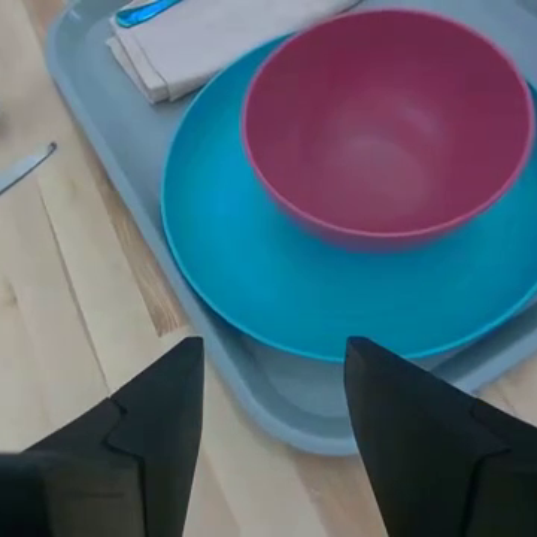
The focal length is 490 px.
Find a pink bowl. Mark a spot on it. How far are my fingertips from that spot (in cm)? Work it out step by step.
Where the fingertips would meet: pixel (277, 354), depth: about 10.9 cm
Pink bowl: pixel (391, 112), depth: about 32.2 cm
Ahead = object depth - fingertip depth = 32.2 - 10.9 = 21.3 cm
Right of the fingertips: about 9.7 cm
Down from the fingertips: about -12.4 cm
Distance = sqrt(ahead^2 + right^2 + down^2) = sqrt(21.3^2 + 9.7^2 + (-12.4)^2) = 26.5 cm
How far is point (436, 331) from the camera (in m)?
0.282
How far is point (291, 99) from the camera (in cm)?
30.9
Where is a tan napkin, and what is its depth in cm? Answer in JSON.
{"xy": [178, 46], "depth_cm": 42.3}
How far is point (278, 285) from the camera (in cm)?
31.7
